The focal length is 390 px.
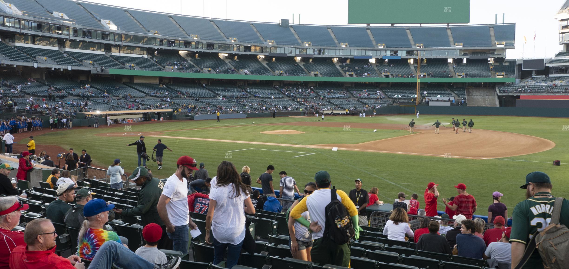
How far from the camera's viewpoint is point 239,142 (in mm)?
32594

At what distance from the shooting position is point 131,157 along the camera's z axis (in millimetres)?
25484

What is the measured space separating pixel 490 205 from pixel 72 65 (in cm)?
6447

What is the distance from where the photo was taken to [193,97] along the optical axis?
7238 centimetres

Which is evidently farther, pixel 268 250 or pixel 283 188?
pixel 283 188

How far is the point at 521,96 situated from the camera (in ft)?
240

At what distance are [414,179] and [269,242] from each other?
41.7 ft

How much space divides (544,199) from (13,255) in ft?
18.5

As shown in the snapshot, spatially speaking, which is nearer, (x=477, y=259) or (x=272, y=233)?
(x=477, y=259)

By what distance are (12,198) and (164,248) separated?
8.26 feet

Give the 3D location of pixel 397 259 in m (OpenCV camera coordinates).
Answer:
(1.90, 2.10, 6.48)

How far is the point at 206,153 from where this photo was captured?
2673 cm

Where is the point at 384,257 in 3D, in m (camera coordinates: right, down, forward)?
(1.71, 2.09, 6.57)

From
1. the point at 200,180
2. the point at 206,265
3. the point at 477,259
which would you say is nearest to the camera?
the point at 206,265

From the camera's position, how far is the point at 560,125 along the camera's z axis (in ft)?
153

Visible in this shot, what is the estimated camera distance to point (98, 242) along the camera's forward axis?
4922 mm

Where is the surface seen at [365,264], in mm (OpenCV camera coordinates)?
(1247, 2000, 5914)

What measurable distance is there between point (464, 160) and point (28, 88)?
5511 cm

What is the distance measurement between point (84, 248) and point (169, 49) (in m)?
78.3

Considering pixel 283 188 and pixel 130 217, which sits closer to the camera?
pixel 130 217

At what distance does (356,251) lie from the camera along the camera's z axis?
7035 millimetres

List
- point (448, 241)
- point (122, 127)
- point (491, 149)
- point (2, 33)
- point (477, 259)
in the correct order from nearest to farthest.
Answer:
point (477, 259), point (448, 241), point (491, 149), point (122, 127), point (2, 33)

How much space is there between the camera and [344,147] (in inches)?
1210
